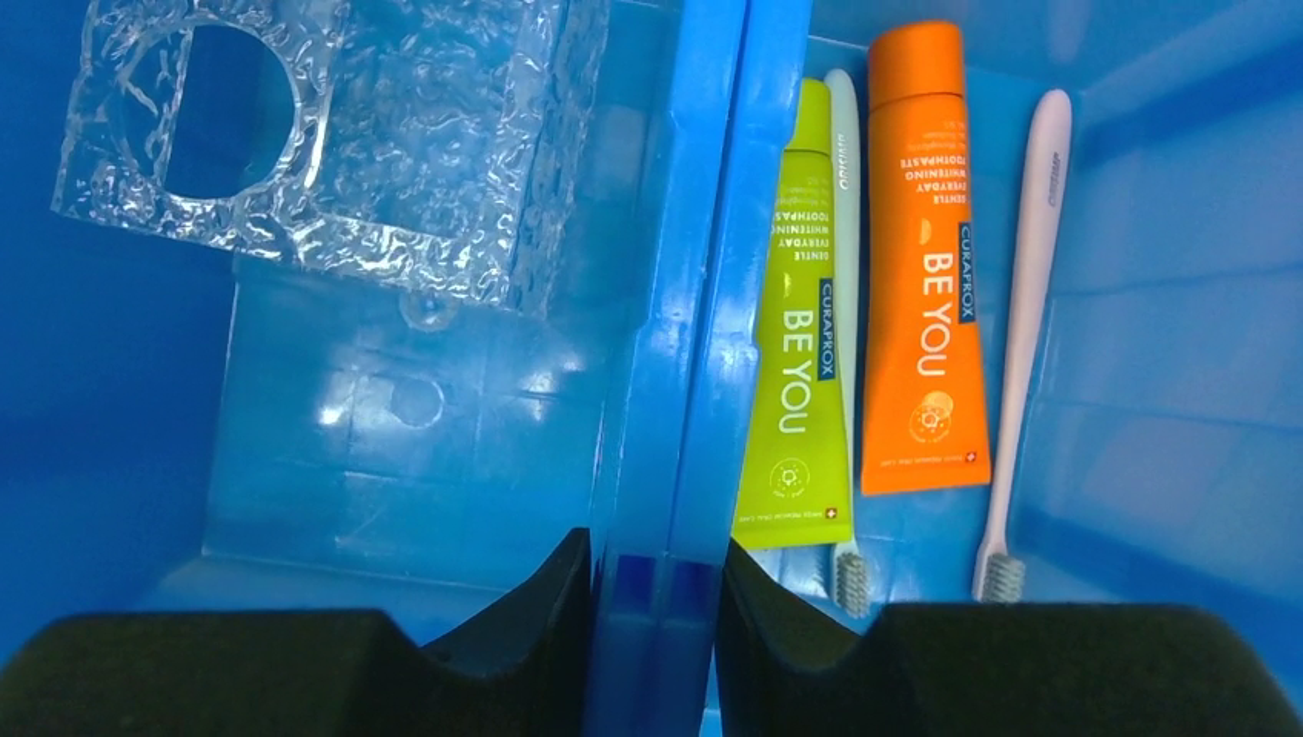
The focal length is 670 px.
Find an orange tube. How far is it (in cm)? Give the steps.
Pixel: (925, 387)
Opposite edges: (869, 260), (972, 253)
Size in pixels = √((972 - 869)² + (260 - 253)²) = 103 px
True size ≈ 3.3 cm
Distance from the camera = focal length × true size / size in pixels = 670 × 3.3 / 103 = 21.5 cm
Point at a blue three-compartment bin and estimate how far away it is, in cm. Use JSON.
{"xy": [283, 449], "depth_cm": 22.5}
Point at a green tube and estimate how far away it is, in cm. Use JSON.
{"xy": [793, 498], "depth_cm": 21.9}
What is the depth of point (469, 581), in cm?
23.2
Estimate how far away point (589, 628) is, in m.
0.109
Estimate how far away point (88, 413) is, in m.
0.175
